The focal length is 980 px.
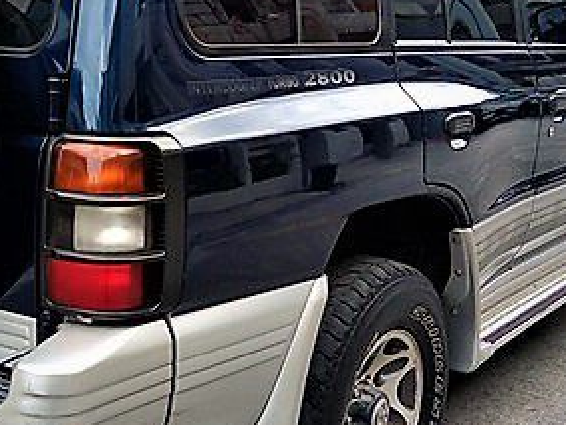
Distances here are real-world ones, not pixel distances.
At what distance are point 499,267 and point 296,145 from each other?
153 centimetres

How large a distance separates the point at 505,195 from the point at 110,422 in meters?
1.97

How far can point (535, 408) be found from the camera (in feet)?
13.4

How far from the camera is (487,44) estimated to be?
3.50m

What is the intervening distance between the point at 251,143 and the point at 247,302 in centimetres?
37

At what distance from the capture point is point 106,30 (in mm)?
2004

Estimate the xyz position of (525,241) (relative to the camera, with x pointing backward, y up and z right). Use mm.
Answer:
(-3872, -105, 904)

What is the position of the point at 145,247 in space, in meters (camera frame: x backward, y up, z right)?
(-2.03, -0.07, -0.29)

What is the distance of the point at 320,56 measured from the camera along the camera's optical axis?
2571 mm

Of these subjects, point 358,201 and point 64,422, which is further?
point 358,201

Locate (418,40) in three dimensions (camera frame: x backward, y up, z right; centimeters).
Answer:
(-307, 53, 41)

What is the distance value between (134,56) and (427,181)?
119 cm

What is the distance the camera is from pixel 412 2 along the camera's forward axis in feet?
10.1

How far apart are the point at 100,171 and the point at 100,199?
57mm

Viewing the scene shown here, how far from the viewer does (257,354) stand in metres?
2.32

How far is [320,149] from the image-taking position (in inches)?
95.9

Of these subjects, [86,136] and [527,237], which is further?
[527,237]

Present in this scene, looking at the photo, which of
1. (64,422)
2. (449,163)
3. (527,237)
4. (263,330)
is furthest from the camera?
(527,237)

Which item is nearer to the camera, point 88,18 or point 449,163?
point 88,18

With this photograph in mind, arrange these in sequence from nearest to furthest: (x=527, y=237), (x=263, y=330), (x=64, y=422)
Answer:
(x=64, y=422) < (x=263, y=330) < (x=527, y=237)

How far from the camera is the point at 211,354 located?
7.18 ft

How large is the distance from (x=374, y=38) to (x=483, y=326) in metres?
1.23

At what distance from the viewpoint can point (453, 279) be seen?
3.31 metres
